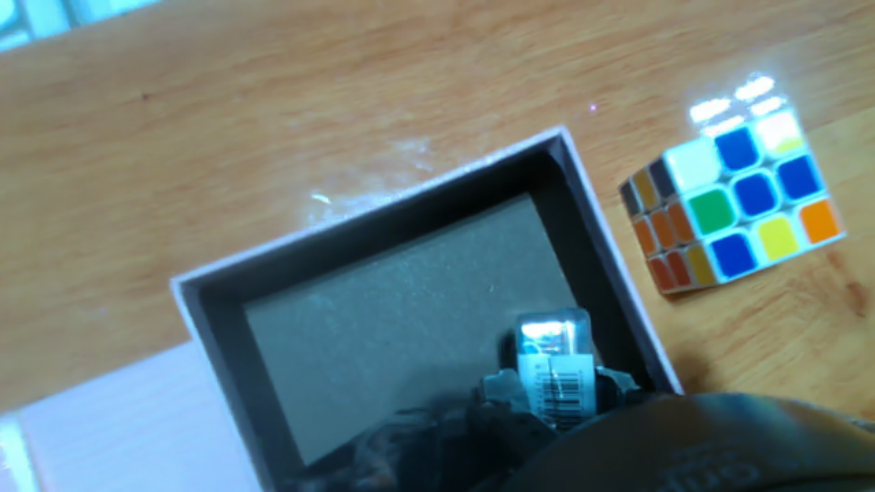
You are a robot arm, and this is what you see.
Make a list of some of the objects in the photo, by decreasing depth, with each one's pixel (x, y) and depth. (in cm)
- black open box: [311, 338], 27.7 cm
- rubik's cube: [751, 197], 23.8 cm

